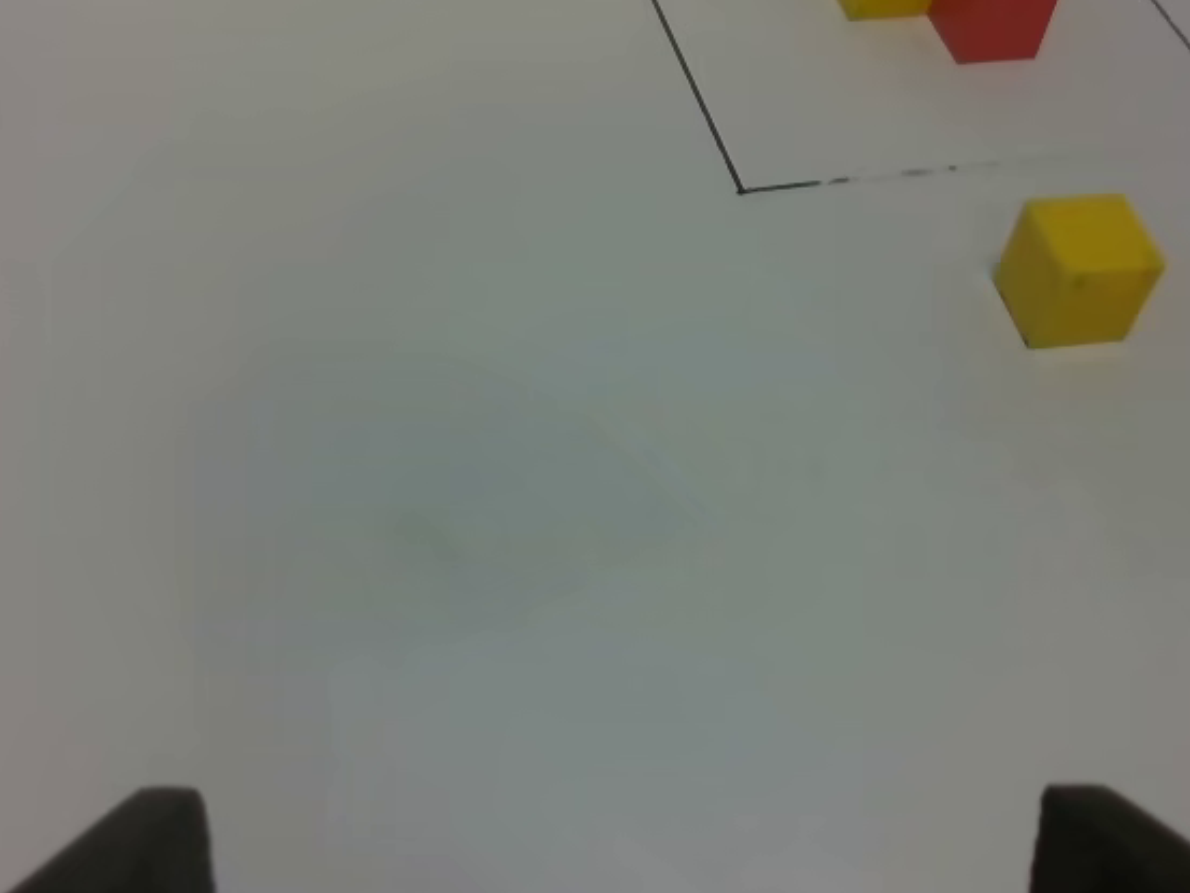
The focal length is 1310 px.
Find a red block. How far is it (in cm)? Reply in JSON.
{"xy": [986, 24], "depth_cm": 57.8}
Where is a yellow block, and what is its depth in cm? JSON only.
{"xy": [1083, 265], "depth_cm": 46.0}
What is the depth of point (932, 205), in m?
0.530
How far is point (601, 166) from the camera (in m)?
0.537
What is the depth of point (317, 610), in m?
0.409
